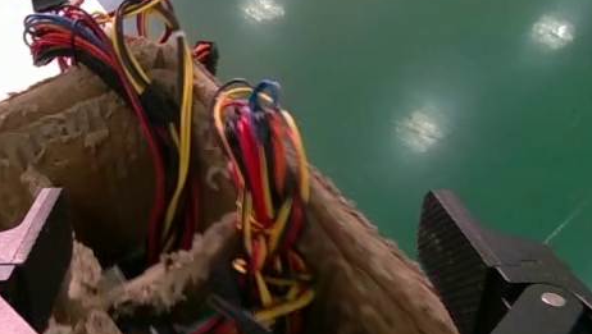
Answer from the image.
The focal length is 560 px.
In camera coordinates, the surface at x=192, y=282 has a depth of 22.8 cm.
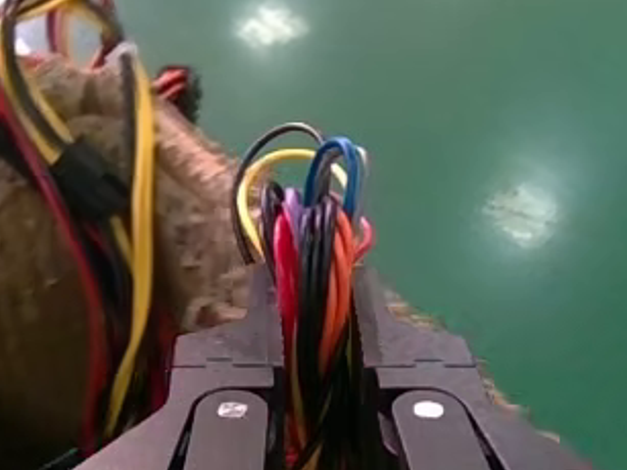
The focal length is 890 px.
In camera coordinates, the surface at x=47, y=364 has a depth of 27.0 cm.
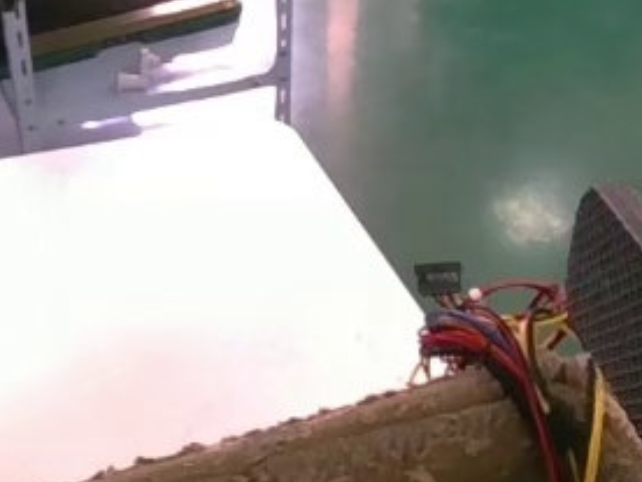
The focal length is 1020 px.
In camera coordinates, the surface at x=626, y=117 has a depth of 253.0 cm.
